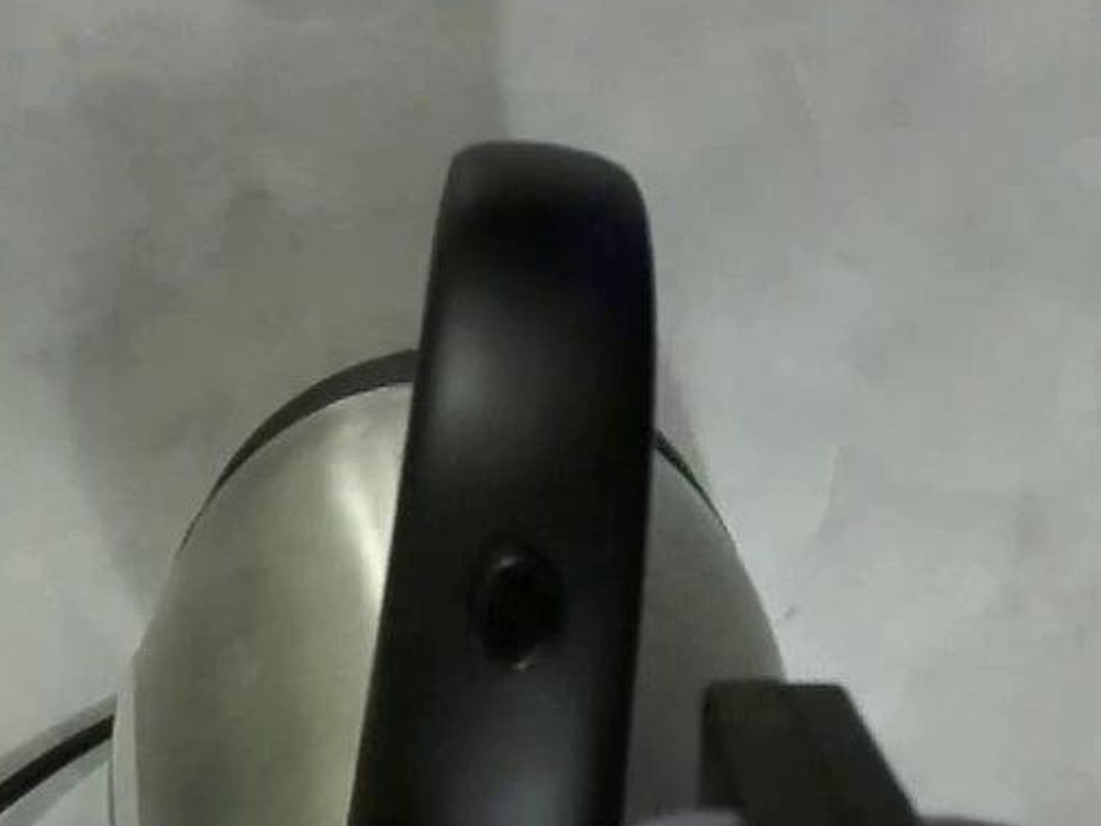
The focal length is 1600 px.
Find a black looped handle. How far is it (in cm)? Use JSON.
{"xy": [534, 320], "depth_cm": 24.1}
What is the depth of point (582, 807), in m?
0.234
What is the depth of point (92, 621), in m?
0.476
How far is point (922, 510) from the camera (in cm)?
46.5
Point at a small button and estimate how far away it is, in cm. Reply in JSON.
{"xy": [514, 606], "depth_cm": 23.7}
